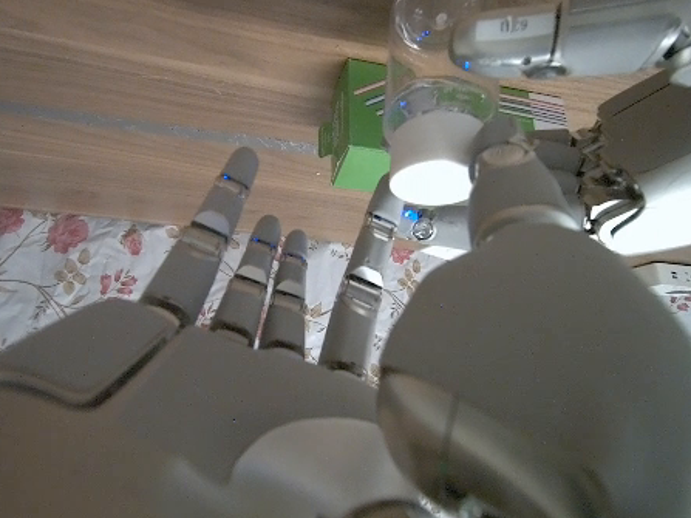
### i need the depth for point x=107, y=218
53.0 centimetres

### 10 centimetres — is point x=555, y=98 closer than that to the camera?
nope

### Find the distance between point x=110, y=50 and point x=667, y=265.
98.7 centimetres

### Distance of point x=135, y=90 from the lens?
29.4 centimetres

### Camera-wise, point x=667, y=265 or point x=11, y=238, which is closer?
point x=11, y=238

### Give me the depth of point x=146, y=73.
27.8 centimetres

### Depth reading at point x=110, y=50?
25.7 centimetres

